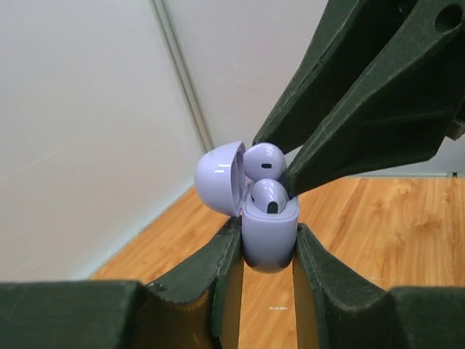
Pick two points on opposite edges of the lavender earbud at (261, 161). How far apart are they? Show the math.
Physical size ≈ 1.6 cm
Opposite edges: (244, 163), (285, 159)
Size in the image = √((285 - 244)² + (163 - 159)²) = 41 px
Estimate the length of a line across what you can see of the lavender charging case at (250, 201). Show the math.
Physical size ≈ 4.9 cm
Opposite edges: (213, 149), (291, 258)
Size in the image = √((291 - 213)² + (258 - 149)²) = 134 px
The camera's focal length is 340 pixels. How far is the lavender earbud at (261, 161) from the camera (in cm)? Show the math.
Distance from the camera = focal length × physical size / size in the image = 340 × 1.6 / 41 = 13.3 cm
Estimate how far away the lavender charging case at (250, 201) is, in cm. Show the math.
Distance from the camera = focal length × physical size / size in the image = 340 × 4.9 / 134 = 12.4 cm
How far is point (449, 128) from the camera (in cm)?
15.9
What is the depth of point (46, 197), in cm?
62.5
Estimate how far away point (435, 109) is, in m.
0.14
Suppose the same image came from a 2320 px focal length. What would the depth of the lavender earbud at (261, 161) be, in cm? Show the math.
Distance from the camera = focal length × physical size / size in the image = 2320 × 1.6 / 41 = 90.5 cm
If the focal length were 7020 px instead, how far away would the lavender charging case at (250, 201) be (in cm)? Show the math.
Distance from the camera = focal length × physical size / size in the image = 7020 × 4.9 / 134 = 256.7 cm
